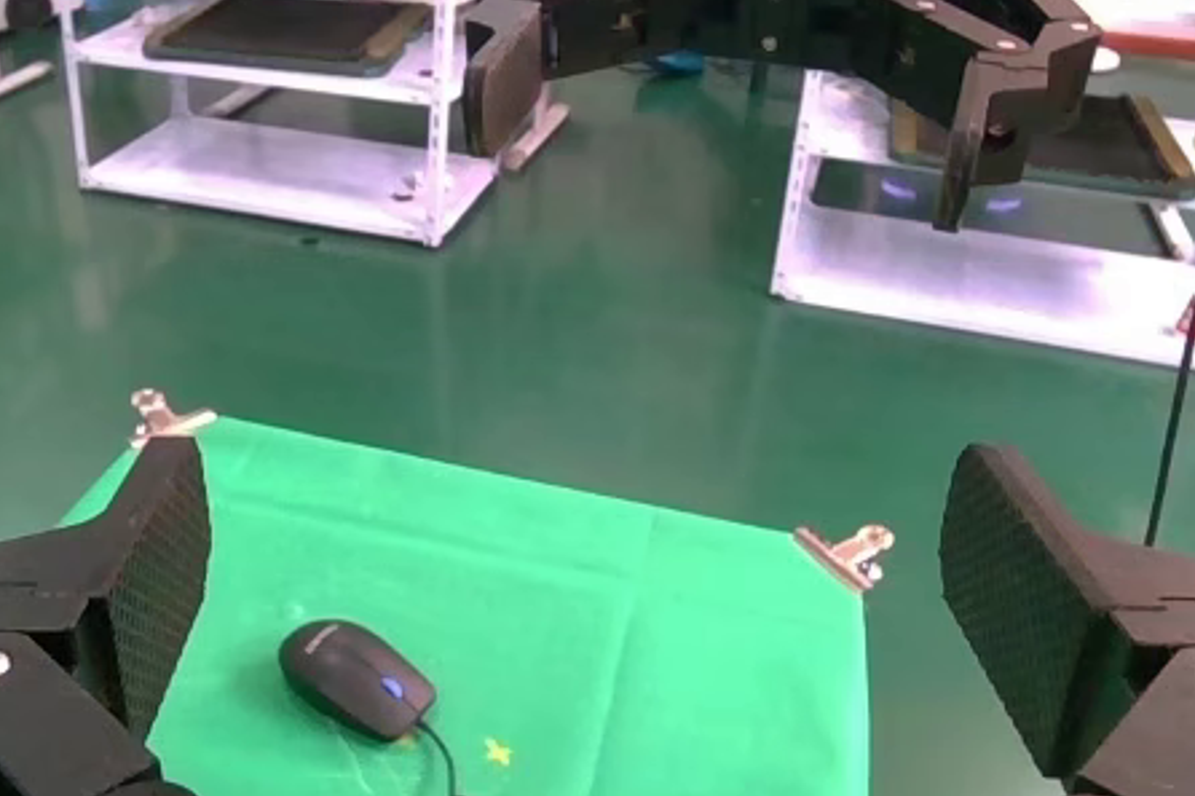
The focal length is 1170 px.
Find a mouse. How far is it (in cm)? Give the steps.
Location: (355, 679)
Edge pixels: (295, 631), (414, 726)
Size in pixels = √((414 - 295)² + (726 - 631)²) = 152 px
Physical size ≈ 10.0 cm
Distance = focal length × physical size / size in pixels = 1170 × 10.0 / 152 = 77.0 cm
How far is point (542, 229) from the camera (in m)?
2.667
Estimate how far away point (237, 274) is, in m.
2.387
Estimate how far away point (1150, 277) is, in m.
2.510
